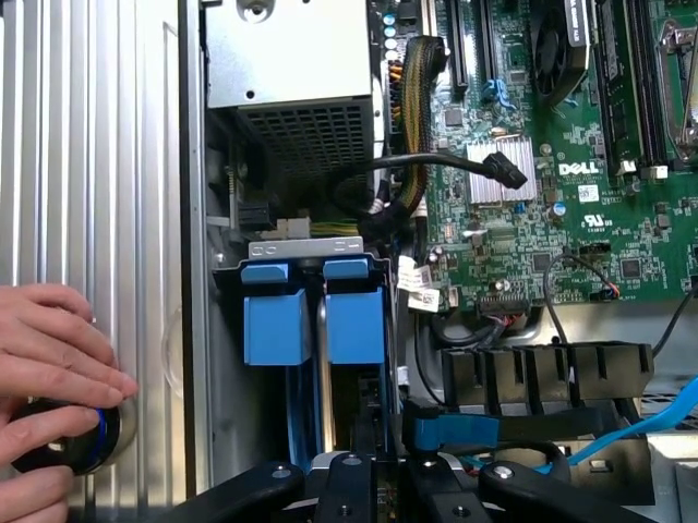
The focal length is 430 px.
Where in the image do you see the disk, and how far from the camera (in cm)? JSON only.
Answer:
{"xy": [357, 317], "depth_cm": 16.2}

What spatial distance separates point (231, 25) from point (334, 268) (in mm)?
103

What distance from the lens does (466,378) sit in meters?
0.219

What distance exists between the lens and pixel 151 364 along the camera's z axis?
0.331m

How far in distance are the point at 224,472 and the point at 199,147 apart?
0.127 meters

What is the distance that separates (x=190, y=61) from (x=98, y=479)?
12.58 inches

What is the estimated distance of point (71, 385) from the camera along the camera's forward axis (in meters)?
0.268

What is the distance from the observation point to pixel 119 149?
1.147 ft

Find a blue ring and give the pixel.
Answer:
(68,449)

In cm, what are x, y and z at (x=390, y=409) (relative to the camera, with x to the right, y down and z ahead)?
(1.6, 5.5, 16.4)

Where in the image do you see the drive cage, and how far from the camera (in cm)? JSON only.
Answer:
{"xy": [301, 250], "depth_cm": 16.6}

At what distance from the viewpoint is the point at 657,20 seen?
11.90 inches

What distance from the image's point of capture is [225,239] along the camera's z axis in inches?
6.99

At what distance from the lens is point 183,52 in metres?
0.163

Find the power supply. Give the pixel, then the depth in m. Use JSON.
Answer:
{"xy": [287, 65], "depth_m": 0.163}

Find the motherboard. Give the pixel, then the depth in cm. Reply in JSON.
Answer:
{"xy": [566, 163], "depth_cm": 30.0}

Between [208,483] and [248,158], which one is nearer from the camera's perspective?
[208,483]

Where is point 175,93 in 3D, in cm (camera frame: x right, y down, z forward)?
(-14.3, -14.3, 35.1)

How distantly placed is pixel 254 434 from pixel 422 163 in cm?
15.9

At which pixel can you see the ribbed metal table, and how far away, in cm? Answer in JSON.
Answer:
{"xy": [98, 143], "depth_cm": 35.1}

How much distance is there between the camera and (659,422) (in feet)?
0.551

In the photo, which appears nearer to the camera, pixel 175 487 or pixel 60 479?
pixel 60 479

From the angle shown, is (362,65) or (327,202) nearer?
(362,65)
